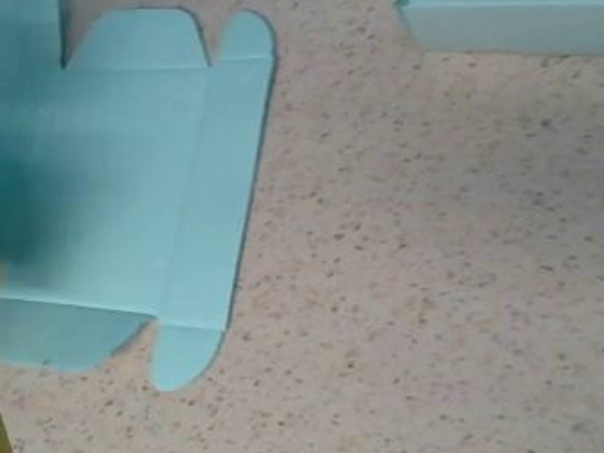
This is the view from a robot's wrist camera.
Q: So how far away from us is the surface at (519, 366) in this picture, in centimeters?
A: I'd estimate 29.5 cm.
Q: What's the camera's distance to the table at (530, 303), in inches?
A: Roughly 11.8 in.
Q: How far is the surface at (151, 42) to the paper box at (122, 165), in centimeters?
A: It comes to 7.8 cm.
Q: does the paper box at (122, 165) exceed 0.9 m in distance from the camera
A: No.
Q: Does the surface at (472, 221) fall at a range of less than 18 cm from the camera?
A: No.
